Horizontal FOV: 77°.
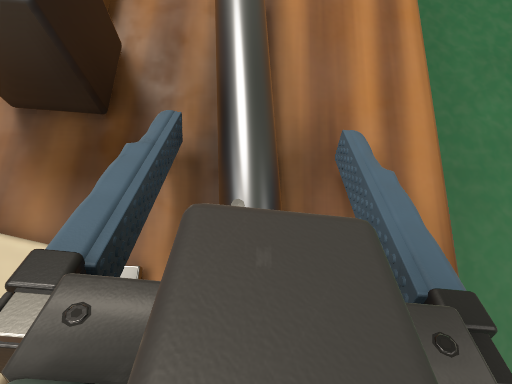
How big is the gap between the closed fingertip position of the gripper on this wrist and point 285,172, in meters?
0.025

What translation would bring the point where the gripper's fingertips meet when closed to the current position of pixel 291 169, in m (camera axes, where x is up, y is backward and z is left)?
(-0.017, -0.011, -0.017)

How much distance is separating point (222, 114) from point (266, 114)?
0.071 ft

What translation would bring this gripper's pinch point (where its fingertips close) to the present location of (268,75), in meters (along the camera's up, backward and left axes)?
(0.032, -0.001, -0.004)

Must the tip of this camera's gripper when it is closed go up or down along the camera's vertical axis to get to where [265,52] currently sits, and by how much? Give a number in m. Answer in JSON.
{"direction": "up", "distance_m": 0.045}

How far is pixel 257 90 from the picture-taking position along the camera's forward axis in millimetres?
157

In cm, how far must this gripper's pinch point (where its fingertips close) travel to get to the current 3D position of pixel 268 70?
3.5

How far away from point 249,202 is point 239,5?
0.361ft

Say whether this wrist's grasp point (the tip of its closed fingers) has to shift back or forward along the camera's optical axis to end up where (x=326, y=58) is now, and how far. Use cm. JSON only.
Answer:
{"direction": "forward", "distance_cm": 3.6}

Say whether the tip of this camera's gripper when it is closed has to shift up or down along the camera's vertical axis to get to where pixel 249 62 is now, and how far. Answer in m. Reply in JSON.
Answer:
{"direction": "up", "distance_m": 0.036}

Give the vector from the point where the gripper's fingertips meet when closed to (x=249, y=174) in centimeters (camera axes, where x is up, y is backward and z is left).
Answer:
(-2.2, 2.4, 0.6)

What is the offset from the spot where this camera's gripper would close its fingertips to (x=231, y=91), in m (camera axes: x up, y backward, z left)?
(0.020, 0.009, 0.015)

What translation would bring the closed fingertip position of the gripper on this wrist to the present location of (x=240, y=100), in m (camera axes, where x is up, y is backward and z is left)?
(0.015, 0.012, 0.010)

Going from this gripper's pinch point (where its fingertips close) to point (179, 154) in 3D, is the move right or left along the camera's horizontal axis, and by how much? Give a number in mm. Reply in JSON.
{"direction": "left", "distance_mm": 44}

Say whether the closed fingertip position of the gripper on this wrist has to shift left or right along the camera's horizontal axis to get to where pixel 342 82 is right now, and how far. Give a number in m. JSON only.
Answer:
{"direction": "right", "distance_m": 0.051}

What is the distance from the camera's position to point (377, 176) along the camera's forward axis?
0.126 meters

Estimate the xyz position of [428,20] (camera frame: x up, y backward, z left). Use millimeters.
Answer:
(698, -1300, -702)

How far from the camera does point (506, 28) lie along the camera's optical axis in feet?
4.334

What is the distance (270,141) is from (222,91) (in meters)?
0.036

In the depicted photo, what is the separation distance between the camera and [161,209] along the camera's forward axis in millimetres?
164
